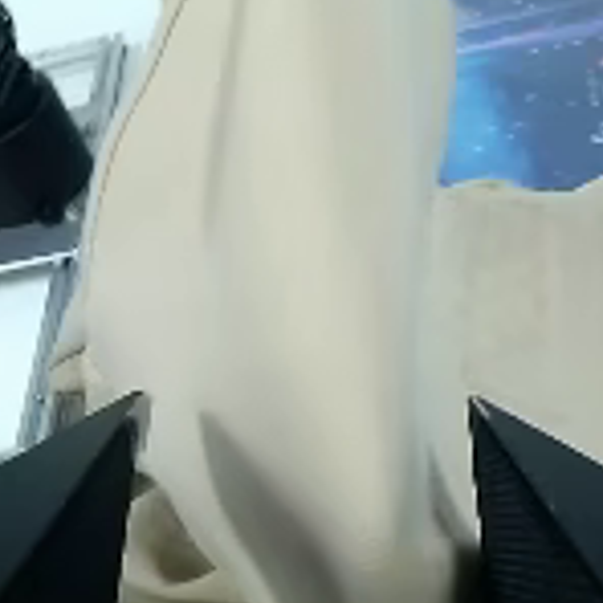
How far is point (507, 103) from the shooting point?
2.122ft

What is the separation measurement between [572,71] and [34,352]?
0.410m

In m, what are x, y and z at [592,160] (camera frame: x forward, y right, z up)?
(0.585, 0.182, 0.088)

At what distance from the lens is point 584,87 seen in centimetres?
63.6

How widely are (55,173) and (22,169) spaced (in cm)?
2.5

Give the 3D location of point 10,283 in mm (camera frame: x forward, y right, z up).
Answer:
(650, -203, 13)

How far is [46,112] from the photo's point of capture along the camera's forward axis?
0.634 metres

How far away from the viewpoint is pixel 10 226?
674 mm

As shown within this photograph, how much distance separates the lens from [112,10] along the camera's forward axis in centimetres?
90.6

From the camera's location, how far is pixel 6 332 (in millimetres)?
617

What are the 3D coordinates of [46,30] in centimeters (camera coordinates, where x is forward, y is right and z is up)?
(90.7, -24.6, 26.2)

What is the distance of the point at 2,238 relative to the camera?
2.208 feet

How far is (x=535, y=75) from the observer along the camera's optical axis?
0.660 metres

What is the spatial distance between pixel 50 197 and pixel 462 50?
320 millimetres

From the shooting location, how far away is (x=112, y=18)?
35.13 inches
